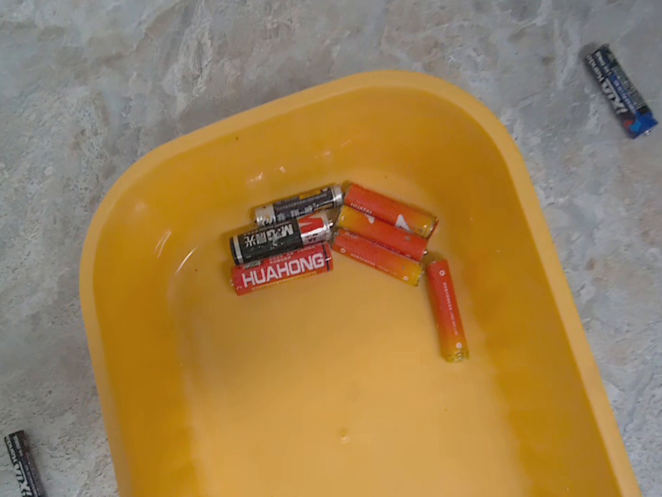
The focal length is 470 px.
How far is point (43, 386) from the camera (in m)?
0.24
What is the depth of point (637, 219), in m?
0.21
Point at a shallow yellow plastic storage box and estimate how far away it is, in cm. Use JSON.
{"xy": [306, 444], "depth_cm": 21.9}
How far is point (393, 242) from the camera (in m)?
0.22
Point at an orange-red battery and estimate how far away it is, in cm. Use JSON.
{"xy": [348, 244], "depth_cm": 21.9}
